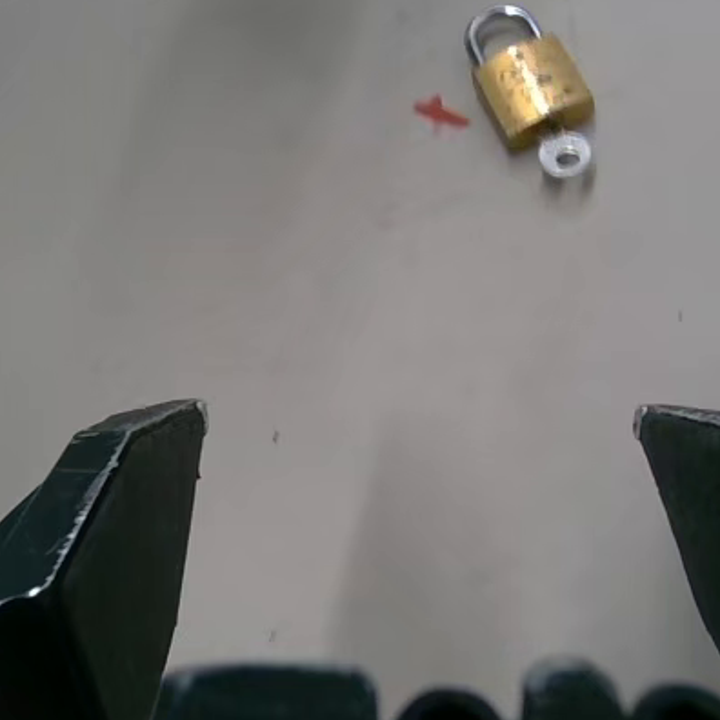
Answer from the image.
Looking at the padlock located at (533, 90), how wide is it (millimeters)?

Around 22 millimeters

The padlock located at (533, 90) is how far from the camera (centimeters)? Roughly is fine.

Around 16 centimeters

